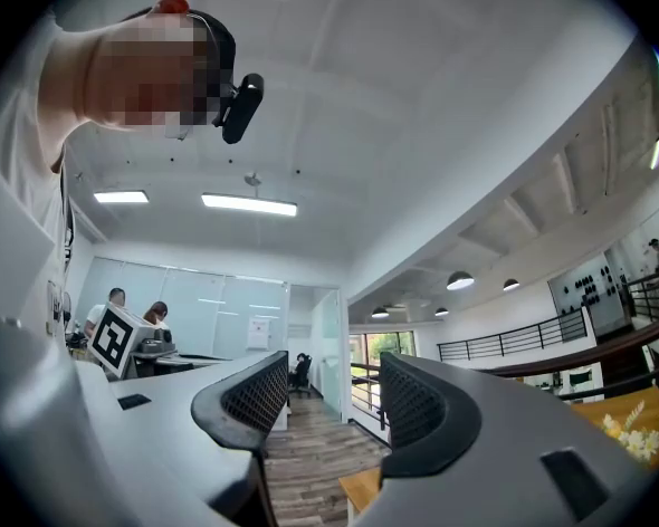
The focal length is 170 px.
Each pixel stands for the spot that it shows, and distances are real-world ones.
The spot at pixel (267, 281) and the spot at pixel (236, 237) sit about 112 cm from each other.
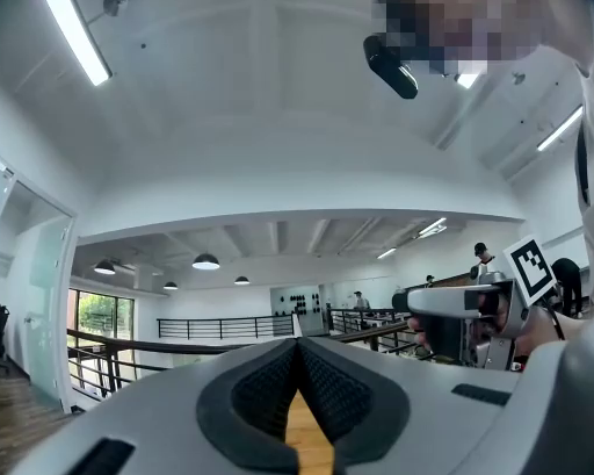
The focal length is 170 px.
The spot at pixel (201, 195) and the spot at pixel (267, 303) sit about 617 cm from each other.
